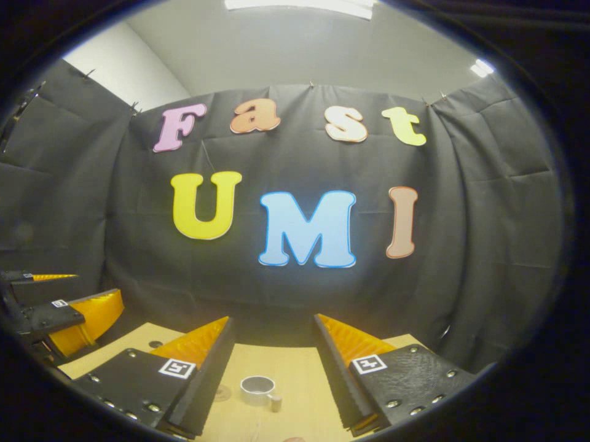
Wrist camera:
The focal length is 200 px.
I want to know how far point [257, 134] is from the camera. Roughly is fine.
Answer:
79 cm
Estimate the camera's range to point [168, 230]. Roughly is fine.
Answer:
69 cm
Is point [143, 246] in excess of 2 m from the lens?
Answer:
no
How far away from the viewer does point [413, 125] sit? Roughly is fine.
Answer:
81 cm
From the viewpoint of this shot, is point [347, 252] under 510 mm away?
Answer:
no
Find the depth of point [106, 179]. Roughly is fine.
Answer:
66 cm
